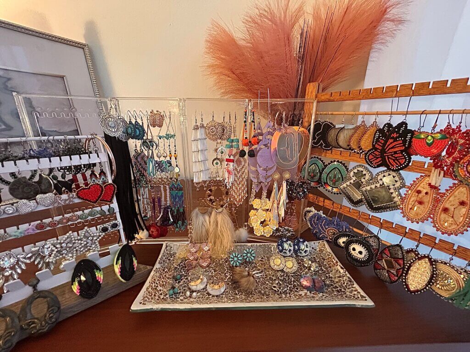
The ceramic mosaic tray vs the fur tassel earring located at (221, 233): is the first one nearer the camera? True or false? True
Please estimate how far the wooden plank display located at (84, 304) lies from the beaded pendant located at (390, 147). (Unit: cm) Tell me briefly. ~46.3 centimeters
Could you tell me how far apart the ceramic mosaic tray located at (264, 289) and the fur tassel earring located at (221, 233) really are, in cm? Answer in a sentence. My estimate is 11.5 centimeters.
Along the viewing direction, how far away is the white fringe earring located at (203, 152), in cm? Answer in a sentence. The depth is 41.1 centimeters.
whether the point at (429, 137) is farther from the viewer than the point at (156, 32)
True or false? False
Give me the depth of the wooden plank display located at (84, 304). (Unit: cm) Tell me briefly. Around 31.8 centimeters.
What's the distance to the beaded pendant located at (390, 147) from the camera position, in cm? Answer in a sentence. The depth is 32.4 centimeters.
